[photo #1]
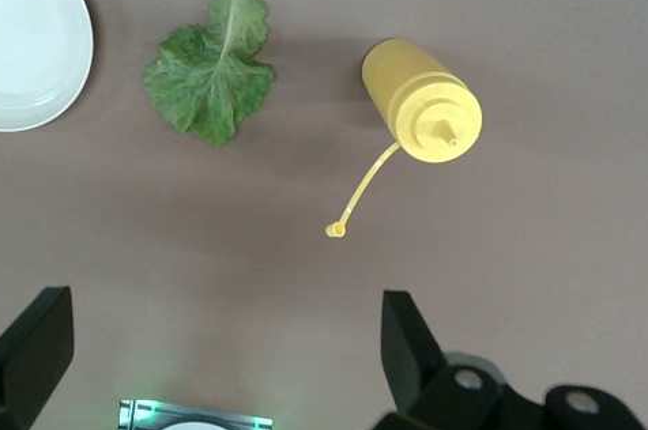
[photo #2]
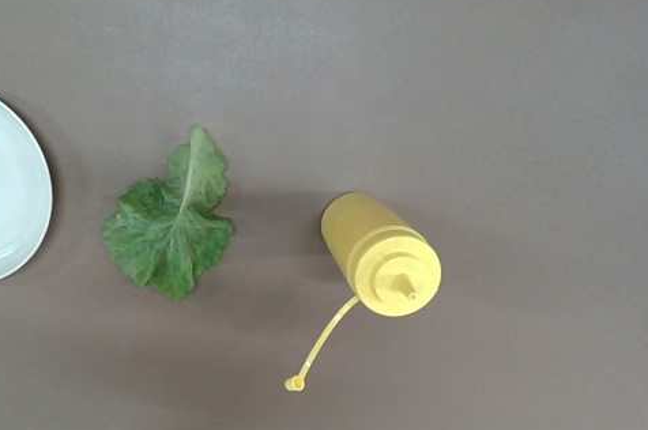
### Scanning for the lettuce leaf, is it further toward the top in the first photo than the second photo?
Yes

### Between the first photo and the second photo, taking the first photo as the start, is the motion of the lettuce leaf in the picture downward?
Yes

